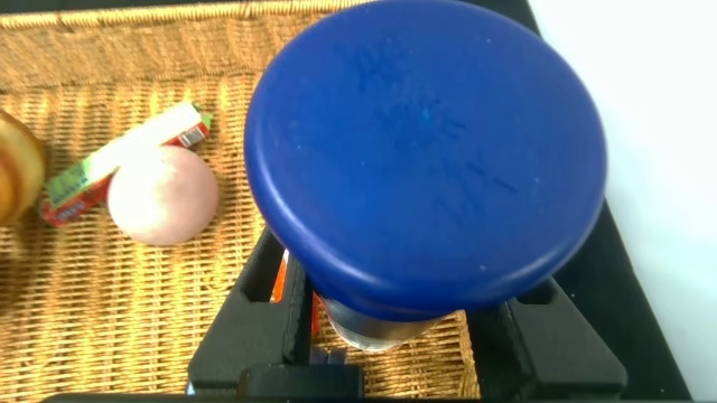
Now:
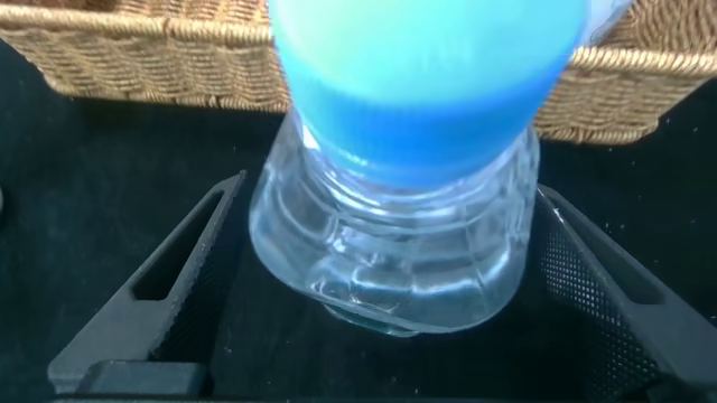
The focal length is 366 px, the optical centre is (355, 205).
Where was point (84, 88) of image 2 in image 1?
out of view
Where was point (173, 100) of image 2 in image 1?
out of view
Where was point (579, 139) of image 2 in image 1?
out of view
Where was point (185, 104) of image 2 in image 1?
out of view
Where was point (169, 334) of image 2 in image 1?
on the gripper
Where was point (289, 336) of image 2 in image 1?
out of view
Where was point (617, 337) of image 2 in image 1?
on the gripper
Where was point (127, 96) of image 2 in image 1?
out of view
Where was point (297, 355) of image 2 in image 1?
out of view
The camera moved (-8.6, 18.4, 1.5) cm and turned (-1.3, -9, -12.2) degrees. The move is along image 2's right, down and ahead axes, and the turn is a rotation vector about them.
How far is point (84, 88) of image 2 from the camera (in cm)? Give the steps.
Match in image 1: out of view, so can't triangulate
Depth by eye ≈ 23.4 cm
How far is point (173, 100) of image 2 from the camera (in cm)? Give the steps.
Match in image 1: out of view, so can't triangulate
Depth by eye ≈ 23.3 cm
